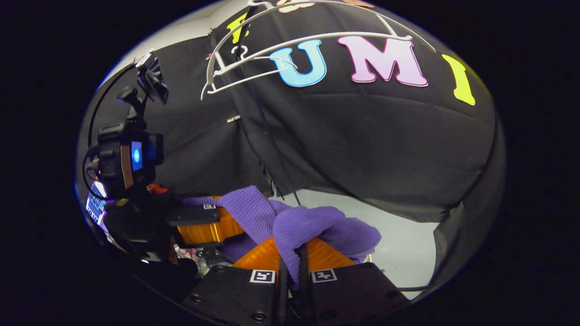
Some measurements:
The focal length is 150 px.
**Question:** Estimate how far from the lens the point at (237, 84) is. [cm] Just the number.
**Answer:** 78.3

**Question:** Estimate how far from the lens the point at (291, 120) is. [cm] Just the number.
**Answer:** 72.1

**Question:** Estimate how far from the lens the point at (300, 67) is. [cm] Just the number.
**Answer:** 49.3

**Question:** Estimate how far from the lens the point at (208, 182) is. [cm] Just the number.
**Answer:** 86.4

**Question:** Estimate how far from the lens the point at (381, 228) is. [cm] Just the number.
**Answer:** 56.1

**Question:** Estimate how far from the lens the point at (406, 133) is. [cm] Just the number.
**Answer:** 42.1

